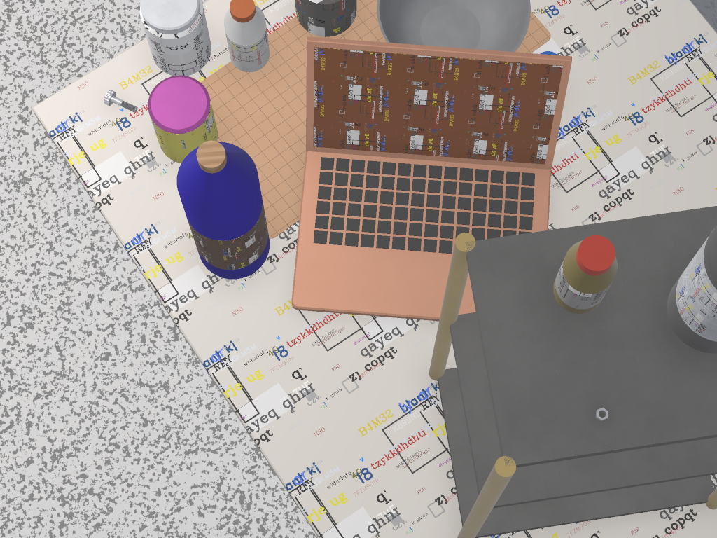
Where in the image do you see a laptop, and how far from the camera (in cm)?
(417, 167), 192.3 cm

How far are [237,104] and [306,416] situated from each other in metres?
0.406

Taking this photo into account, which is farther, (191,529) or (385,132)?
(191,529)

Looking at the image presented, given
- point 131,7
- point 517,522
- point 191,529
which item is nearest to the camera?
point 517,522

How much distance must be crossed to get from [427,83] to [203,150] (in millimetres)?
333

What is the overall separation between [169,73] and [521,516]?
0.697 m

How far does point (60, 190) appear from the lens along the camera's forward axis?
262.0 centimetres

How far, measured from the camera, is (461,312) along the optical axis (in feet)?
6.143

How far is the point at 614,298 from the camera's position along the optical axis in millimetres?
1351

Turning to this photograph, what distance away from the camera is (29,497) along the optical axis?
2.475 m

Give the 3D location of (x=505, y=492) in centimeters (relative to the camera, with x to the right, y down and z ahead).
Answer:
(14.6, 22.2, 155.7)

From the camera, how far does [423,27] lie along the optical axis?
1986mm

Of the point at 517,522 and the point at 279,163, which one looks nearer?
the point at 517,522

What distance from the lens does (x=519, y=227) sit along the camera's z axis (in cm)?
190.2

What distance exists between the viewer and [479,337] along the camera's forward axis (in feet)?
5.255

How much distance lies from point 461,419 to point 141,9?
0.612 m

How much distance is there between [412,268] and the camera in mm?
1888

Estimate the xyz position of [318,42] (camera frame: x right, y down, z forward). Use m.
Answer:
(-0.045, -0.258, 1.786)
